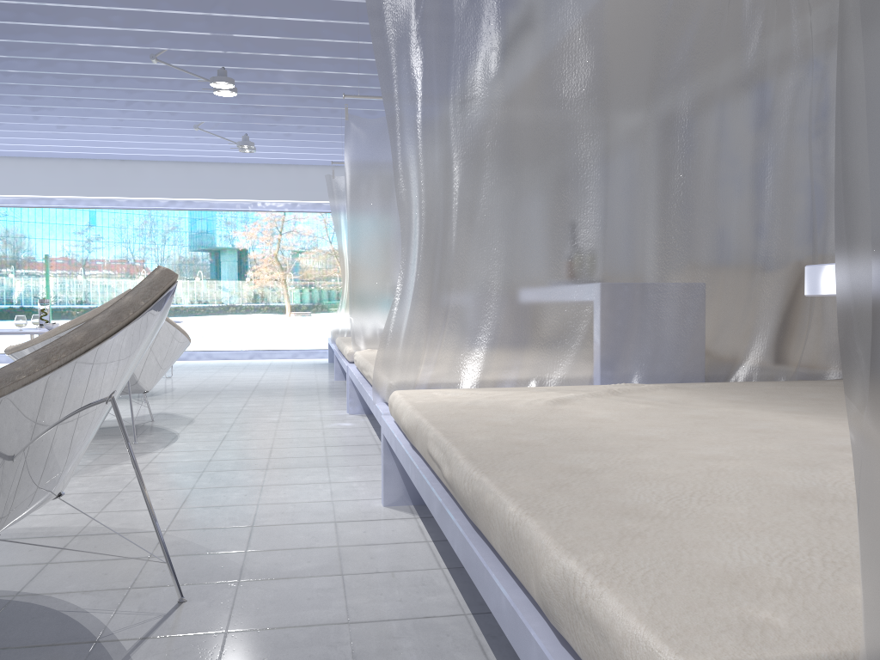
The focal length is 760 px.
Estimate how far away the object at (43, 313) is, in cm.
467.2
